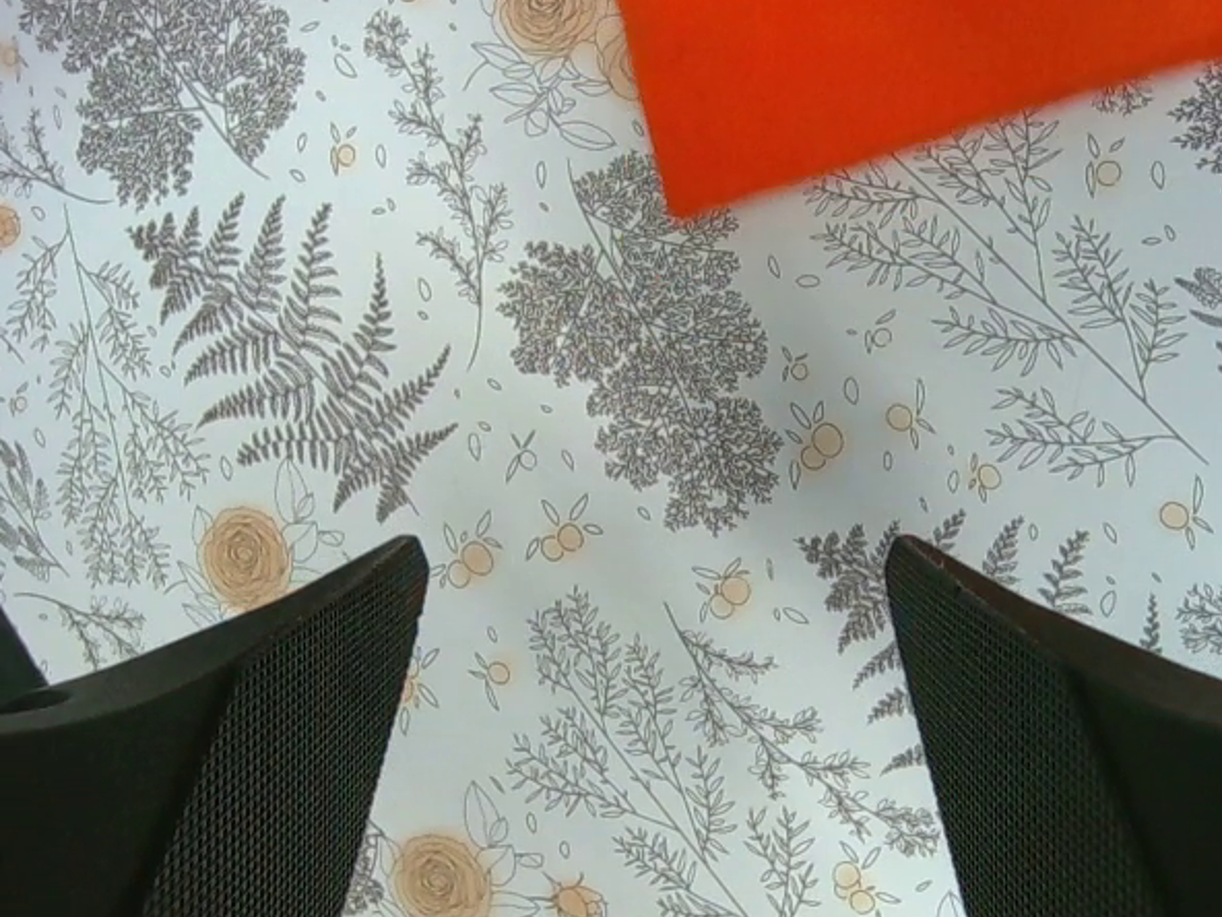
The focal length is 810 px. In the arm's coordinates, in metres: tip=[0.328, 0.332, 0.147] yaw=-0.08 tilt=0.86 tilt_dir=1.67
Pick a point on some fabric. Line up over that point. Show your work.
Fabric: pixel (828, 56)
Going straight down, the gripper lands at: (735, 496)
Offset right in the image: about 0.030 m
Offset up in the image: about 0.143 m
Image right, in the arm's axes = (cos(yaw), sin(yaw)) = (cos(-0.08), sin(-0.08)) = (0.997, -0.080)
Image up, in the arm's axes = (-sin(yaw), cos(yaw)) = (0.080, 0.997)
Move = offset right * image right + offset up * image up = 0.030 * (0.997, -0.080) + 0.143 * (0.080, 0.997) = (0.041, 0.140) m
Goal = tip + move = (0.328, 0.332) + (0.041, 0.140) = (0.369, 0.472) m
Length of the move = sqrt(0.041^2 + 0.140^2) = 0.146 m
Lined up before moving (within 0.02 m)? 0.146 >= 0.02, so no
